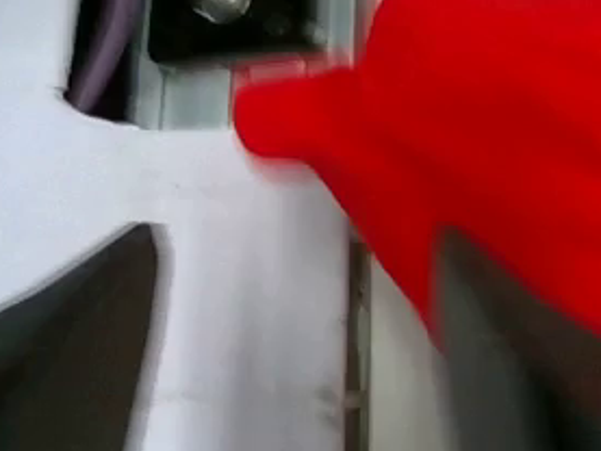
the depth at the spot at pixel x=250, y=217?
[A] 0.291 m [B] 0.143 m
[A] 0.291 m
How far is the spot at pixel x=68, y=76 from me, looking through this camera?
[A] 0.334 m [B] 0.115 m [C] 0.196 m
[A] 0.334 m
Is the distance from the camera to the spot at pixel x=495, y=324 smaller than the distance from the camera to the spot at pixel x=391, y=404?
[A] Yes [B] No
[A] Yes
Length of the straight line joining the spot at pixel x=430, y=85 and the spot at pixel x=404, y=237?
[A] 0.033 m [B] 0.047 m
[B] 0.047 m
